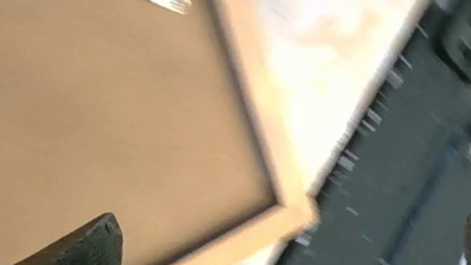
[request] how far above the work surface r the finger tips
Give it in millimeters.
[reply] Around 130mm
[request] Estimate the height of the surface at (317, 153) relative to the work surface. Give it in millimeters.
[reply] Around 0mm
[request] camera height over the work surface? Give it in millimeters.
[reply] Around 254mm
